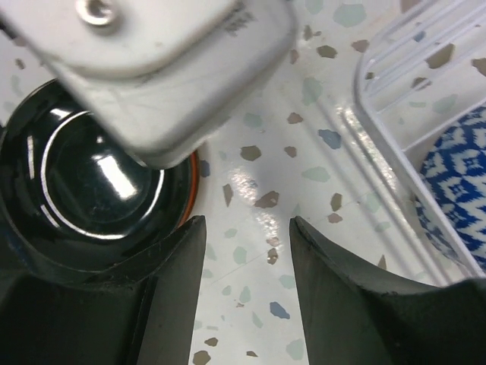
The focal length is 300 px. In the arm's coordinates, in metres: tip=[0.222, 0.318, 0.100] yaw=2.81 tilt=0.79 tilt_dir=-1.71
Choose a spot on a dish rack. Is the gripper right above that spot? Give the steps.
Dish rack: pixel (395, 114)
Going straight down, the gripper lands at: (269, 198)
Gap right in the picture ≈ 0.089 m
Gap up in the picture ≈ 0.063 m
Picture right, in the arm's axes = (cos(yaw), sin(yaw)) = (cos(2.81), sin(2.81)) = (-0.946, 0.326)
Picture up, in the arm's axes = (-sin(yaw), cos(yaw)) = (-0.326, -0.946)
Move = gap right × picture right + gap up × picture up = 0.089 × (-0.946, 0.326) + 0.063 × (-0.326, -0.946) = (-0.105, -0.031) m
New position = tip + move = (0.222, 0.318) + (-0.105, -0.031) = (0.117, 0.287) m
Length of the move = √((-0.105)² + (-0.031)²) = 0.109 m
Lined up (within 0.02 m)? 0.109 ≥ 0.02, so no
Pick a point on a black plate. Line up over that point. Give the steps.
Black plate: pixel (92, 183)
Going straight down, the gripper lands at: (269, 198)
Gap right in the picture ≈ -0.142 m
Gap up in the picture ≈ 0.011 m
Picture right, in the arm's axes = (cos(yaw), sin(yaw)) = (cos(2.81), sin(2.81)) = (-0.946, 0.326)
Picture up, in the arm's axes = (-sin(yaw), cos(yaw)) = (-0.326, -0.946)
Move = gap right × picture right + gap up × picture up = -0.142 × (-0.946, 0.326) + 0.011 × (-0.326, -0.946) = (0.131, -0.057) m
New position = tip + move = (0.222, 0.318) + (0.131, -0.057) = (0.353, 0.261) m
Length of the move = √(0.131² + (-0.057)²) = 0.143 m
Lined up before the move (within 0.02 m)? 0.143 ≥ 0.02, so no
